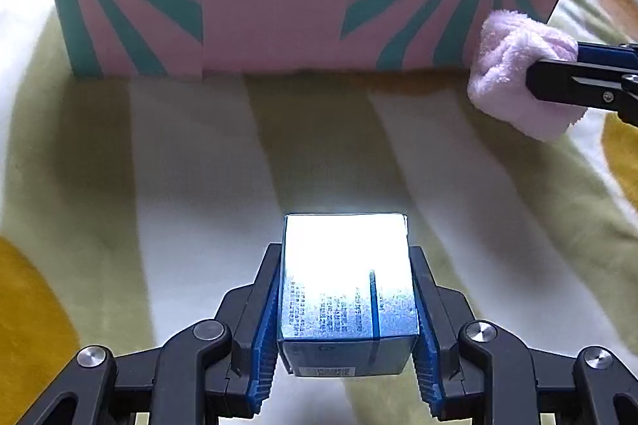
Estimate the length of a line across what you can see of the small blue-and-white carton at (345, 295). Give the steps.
Actual span ~ 3.3 cm
Endpoints: (279, 295), (414, 295)
Span in pixels = 414 - 279 = 135 px
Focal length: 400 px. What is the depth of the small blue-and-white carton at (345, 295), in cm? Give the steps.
Distance = focal length * actual span / span in pixels = 400 * 3.3 / 135 = 9.8 cm
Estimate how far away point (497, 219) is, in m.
0.210
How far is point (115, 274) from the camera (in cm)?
14.3
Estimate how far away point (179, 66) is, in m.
0.207
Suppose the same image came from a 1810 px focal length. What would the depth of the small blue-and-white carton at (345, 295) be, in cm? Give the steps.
Distance = focal length * actual span / span in pixels = 1810 * 3.3 / 135 = 44.2 cm
